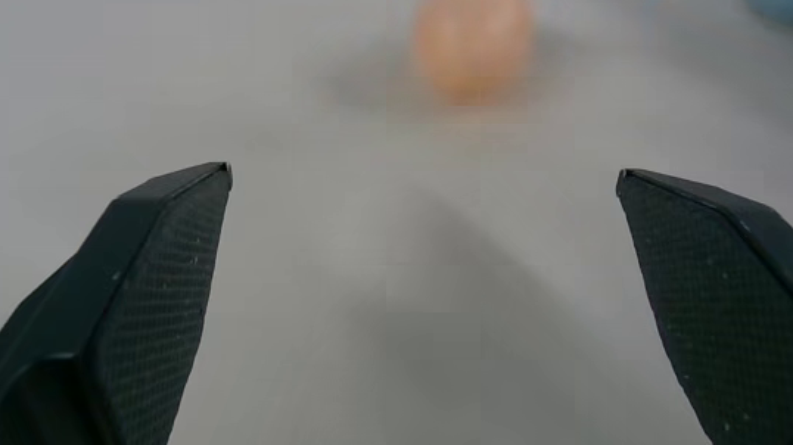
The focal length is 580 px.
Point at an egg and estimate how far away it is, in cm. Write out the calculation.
Location: (472, 36)
Endpoints: (411, 35), (532, 35)
Apparent size = 532 - 411 = 121 px
True size ≈ 3.9 cm
Depth = focal length · true size / apparent size = 580 · 3.9 / 121 = 18.7 cm
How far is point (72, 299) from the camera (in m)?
0.060
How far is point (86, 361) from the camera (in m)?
0.056
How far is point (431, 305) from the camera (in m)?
0.131
